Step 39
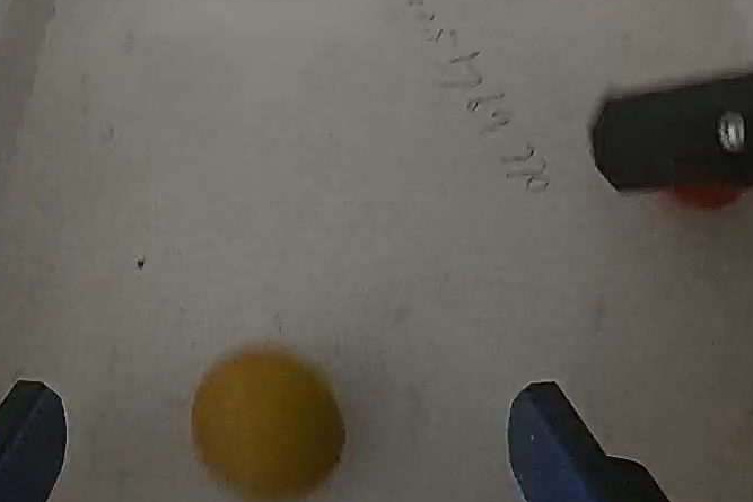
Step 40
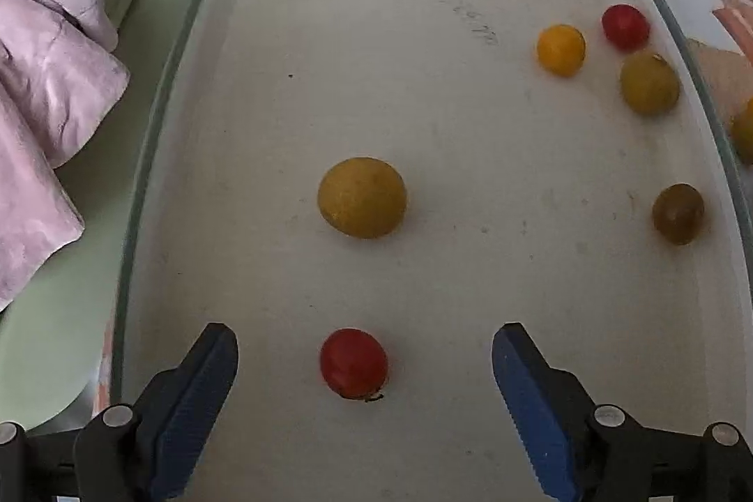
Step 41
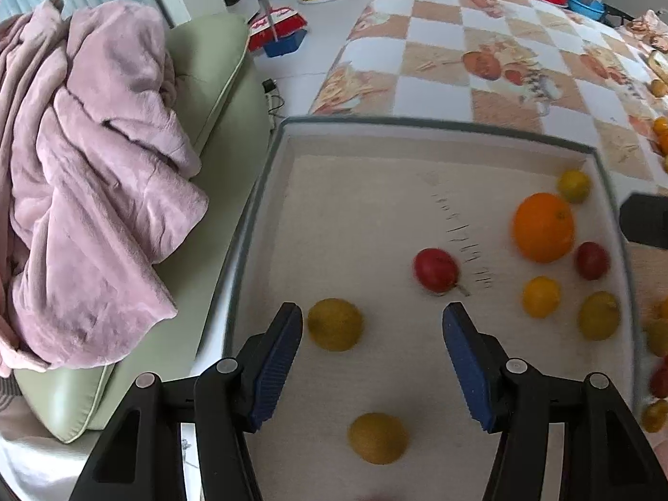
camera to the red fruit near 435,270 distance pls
14 cm or so.
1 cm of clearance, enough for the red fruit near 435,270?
Nope.
